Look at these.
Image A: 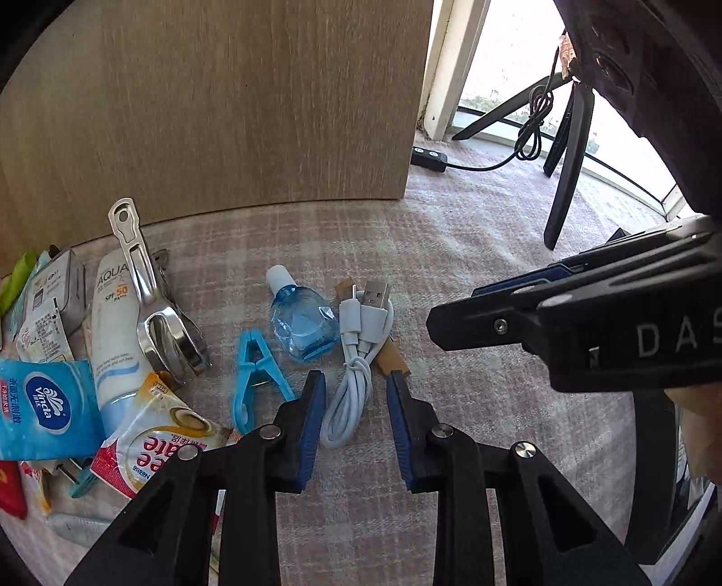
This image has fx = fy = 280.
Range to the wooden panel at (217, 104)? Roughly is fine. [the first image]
12 cm
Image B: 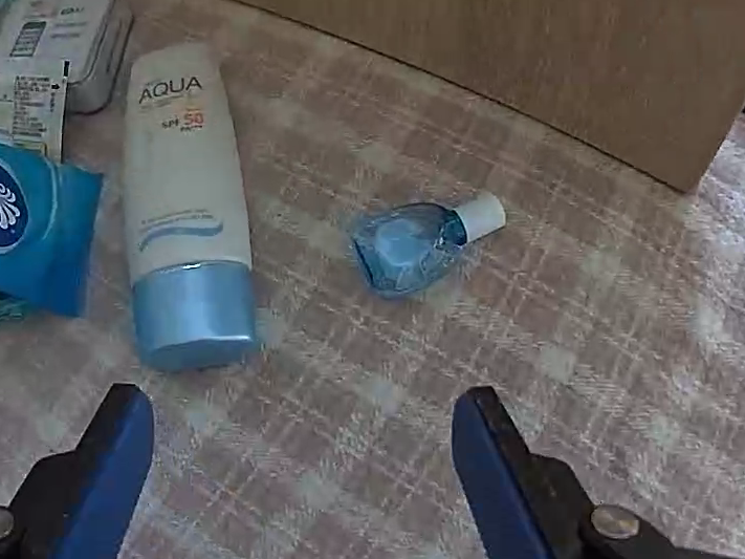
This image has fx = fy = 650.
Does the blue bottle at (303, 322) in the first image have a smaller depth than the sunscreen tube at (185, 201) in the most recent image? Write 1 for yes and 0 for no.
1
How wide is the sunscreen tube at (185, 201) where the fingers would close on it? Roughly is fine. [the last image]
4 cm
